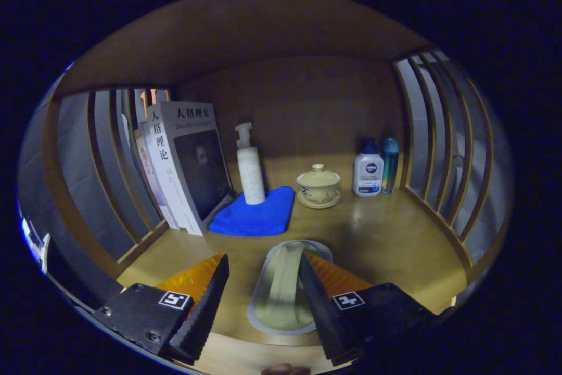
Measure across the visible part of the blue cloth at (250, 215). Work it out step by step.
Physical size ≈ 14.5 cm
Opposite edges: (211, 222), (290, 208)
Size in the image = √((290 − 211)² + (222 − 208)²) = 80 px
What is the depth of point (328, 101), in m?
0.274
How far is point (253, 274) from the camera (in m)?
0.184
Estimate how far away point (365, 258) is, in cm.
17.3
